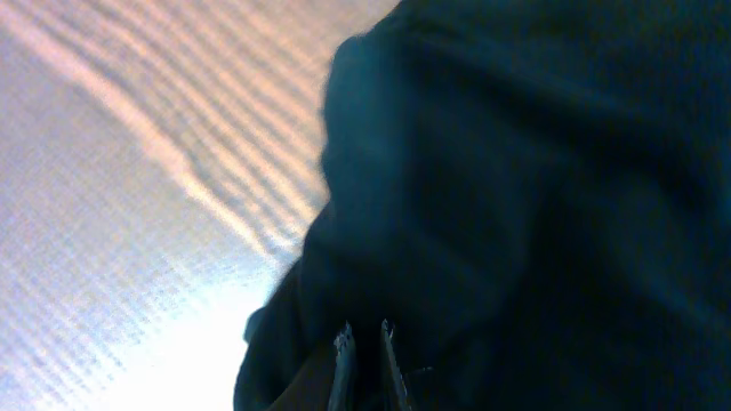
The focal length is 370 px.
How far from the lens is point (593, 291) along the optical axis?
0.12 m

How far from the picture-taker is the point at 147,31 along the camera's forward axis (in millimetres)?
156

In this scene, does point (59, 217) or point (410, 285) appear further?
point (59, 217)

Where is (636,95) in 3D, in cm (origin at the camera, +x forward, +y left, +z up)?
(12.2, -8.9, 3.7)

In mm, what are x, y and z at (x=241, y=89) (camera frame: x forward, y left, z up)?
(155, 53, 49)

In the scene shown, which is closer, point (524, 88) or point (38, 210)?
point (524, 88)

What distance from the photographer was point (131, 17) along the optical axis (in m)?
0.16

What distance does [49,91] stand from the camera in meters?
0.15

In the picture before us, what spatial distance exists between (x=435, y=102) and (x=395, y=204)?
38mm

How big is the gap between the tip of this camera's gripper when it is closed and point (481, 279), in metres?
0.05

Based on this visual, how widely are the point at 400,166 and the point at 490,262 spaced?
1.72 inches

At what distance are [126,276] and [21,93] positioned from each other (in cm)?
8.8

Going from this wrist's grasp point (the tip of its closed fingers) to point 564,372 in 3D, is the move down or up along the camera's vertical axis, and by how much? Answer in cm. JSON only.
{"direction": "down", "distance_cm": 2.0}

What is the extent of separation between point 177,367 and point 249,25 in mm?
142

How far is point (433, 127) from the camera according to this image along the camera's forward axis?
0.417ft

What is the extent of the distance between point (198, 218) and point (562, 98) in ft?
0.46

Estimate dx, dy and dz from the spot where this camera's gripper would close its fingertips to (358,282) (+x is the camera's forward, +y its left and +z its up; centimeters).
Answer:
(2.8, 0.3, 0.8)

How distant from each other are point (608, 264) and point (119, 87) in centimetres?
19.6

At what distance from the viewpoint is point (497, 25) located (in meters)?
0.13

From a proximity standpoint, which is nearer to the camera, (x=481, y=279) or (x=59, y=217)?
(x=481, y=279)

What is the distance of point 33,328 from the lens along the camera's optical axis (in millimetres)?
139

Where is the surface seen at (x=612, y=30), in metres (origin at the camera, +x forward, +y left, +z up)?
(0.125, -0.083, 0.060)

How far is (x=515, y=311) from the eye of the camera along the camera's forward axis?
0.399ft

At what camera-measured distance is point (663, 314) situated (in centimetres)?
11.5

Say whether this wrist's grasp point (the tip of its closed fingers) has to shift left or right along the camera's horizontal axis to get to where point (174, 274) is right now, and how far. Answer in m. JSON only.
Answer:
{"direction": "left", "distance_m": 0.075}
